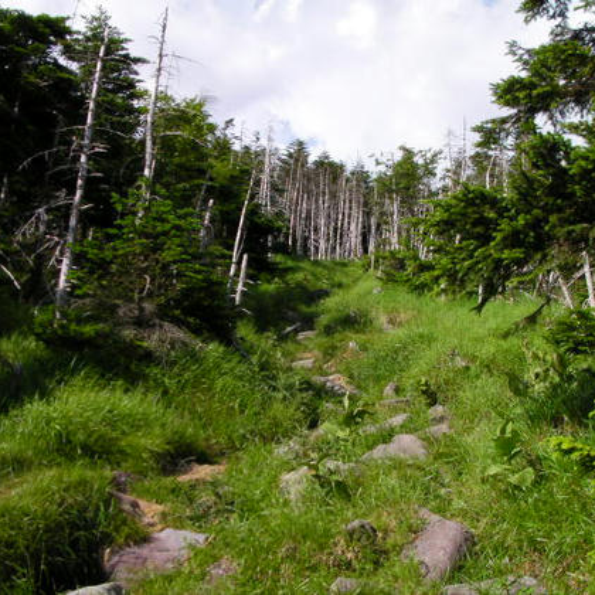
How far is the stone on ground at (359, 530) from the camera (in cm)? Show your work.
Edges: (345, 530), (377, 530)
Physical span ~ 25.4 cm
Span in pixels = 377 - 345 = 32 px
Focal length ~ 430 px
Depth = focal length * physical span / span in pixels = 430 * 25.4 / 32 = 341.3 cm
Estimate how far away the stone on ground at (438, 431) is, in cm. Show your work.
Edges: (427, 435), (450, 425)
Physical span ~ 32.0 cm
Span in pixels = sqrt((450 - 427)**2 + (435 - 425)**2) = 25 px
Depth = focal length * physical span / span in pixels = 430 * 32.0 / 25 = 550.4 cm
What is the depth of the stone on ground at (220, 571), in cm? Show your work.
Edges: (206, 581), (236, 563)
Physical span ~ 27.6 cm
Span in pixels = sqrt((236 - 206)**2 + (581 - 563)**2) = 35 px
Depth = focal length * physical span / span in pixels = 430 * 27.6 / 35 = 339.1 cm
